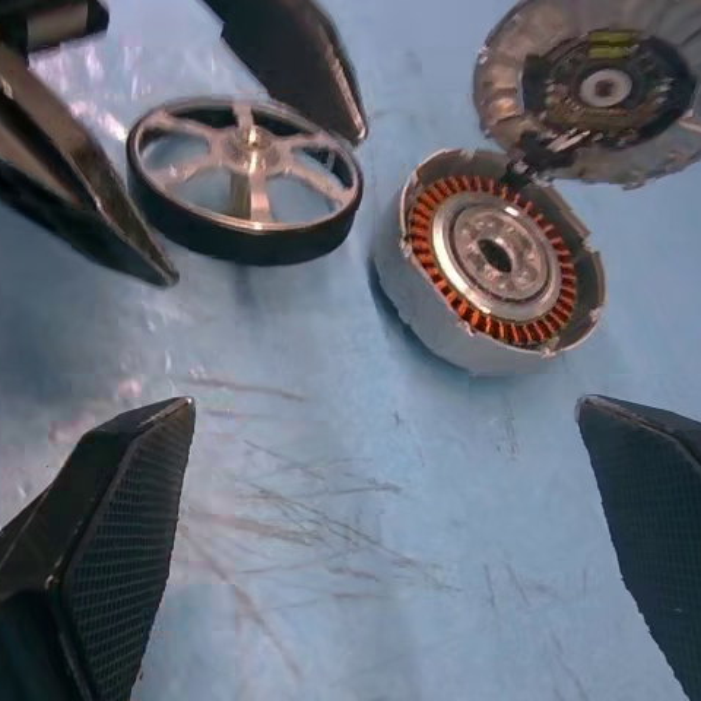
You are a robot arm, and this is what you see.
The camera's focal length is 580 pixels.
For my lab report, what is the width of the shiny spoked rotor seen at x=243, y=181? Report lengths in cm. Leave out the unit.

7.9

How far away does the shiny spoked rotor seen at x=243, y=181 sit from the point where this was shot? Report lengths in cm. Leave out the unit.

20.0

